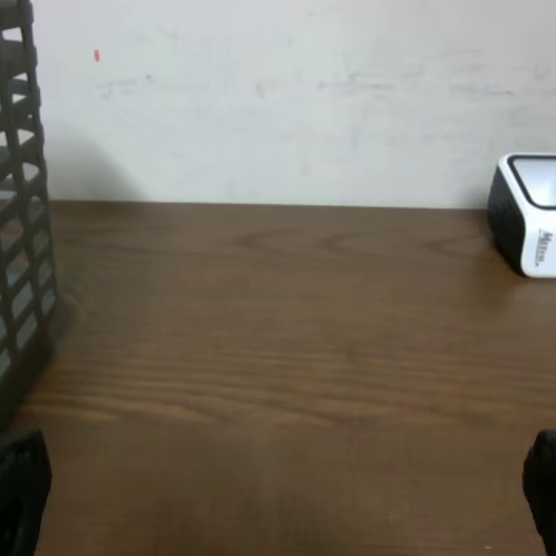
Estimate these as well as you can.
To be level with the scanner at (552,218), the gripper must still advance three hundred forty-five millimetres.
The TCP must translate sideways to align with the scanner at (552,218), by two hundred thirty-four millimetres to the right.
